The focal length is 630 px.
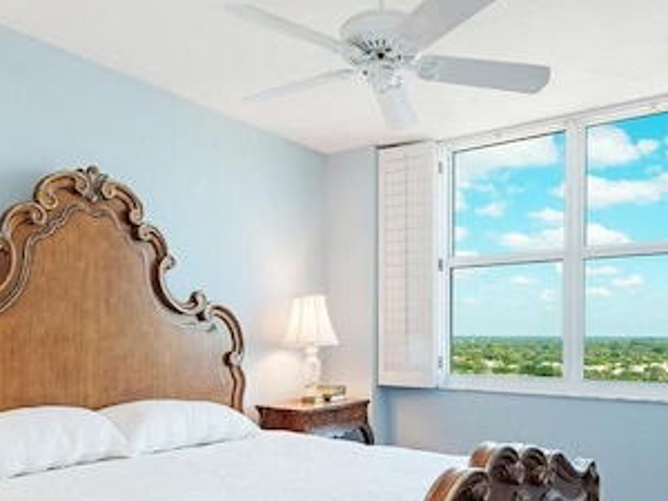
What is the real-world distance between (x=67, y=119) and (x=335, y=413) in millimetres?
2155

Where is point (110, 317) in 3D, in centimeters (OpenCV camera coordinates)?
(-108, 34, 304)

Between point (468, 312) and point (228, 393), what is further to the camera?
point (468, 312)

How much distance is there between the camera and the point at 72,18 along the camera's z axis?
9.17 ft

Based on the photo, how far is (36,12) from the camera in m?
2.75

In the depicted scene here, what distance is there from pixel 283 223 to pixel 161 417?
1.82 metres

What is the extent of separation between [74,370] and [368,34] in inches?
76.4

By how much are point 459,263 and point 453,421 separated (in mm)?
1054

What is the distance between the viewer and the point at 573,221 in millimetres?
3750

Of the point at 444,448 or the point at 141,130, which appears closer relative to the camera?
the point at 141,130

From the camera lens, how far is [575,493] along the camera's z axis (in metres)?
2.16

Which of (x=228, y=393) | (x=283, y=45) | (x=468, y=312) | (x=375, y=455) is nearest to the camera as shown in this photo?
(x=375, y=455)

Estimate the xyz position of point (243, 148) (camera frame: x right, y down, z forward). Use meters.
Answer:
(-0.55, -0.60, 4.02)

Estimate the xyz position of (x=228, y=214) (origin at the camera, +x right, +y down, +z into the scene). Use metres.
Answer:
(-0.63, -0.19, 3.87)

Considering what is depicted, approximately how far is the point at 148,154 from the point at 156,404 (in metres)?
1.35

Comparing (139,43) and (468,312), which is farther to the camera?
(468,312)

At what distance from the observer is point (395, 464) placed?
2328 millimetres

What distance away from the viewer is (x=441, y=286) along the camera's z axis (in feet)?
13.9

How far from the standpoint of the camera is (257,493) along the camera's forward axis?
195cm

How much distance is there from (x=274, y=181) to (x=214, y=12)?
1.62m

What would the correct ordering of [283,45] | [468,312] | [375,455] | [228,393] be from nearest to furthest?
1. [375,455]
2. [283,45]
3. [228,393]
4. [468,312]

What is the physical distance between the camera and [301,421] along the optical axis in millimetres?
3591

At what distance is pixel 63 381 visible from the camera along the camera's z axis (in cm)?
280
